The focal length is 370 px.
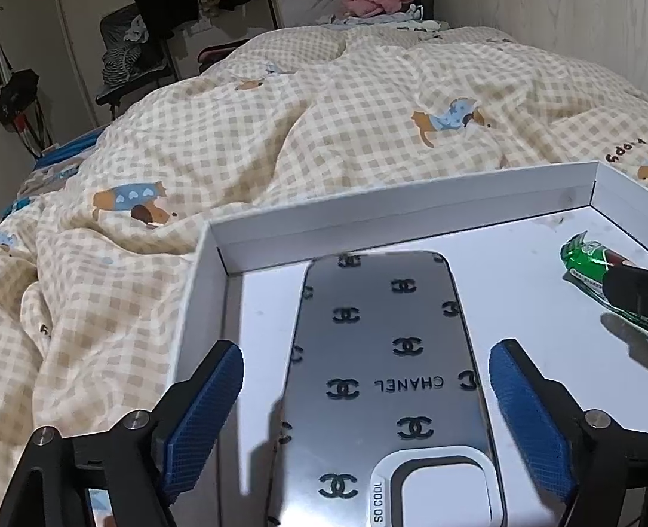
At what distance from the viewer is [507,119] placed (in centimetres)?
23.9

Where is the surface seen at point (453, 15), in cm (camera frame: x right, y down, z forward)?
(43.4, -87.1, 102.0)

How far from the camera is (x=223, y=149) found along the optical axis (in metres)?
0.27

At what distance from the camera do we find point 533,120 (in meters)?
0.23

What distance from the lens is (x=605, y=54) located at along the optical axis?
1.560 ft

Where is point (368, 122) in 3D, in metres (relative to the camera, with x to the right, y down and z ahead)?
(0.032, -0.107, 0.265)

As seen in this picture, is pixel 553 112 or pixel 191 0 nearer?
pixel 553 112

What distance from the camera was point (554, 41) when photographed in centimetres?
60.9

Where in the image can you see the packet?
(593,266)

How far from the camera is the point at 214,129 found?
27.7 centimetres

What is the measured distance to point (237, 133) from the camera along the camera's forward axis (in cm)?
27.3

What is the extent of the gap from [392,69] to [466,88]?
70 millimetres

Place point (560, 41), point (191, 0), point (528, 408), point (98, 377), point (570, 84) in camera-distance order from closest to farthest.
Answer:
point (528, 408) → point (98, 377) → point (570, 84) → point (560, 41) → point (191, 0)

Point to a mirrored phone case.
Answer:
(390, 398)

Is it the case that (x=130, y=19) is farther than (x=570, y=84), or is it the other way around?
(x=130, y=19)

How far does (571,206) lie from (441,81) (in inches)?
6.47

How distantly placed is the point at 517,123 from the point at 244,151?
0.685 ft

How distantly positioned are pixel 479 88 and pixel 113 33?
7.940 ft

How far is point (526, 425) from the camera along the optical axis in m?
0.08
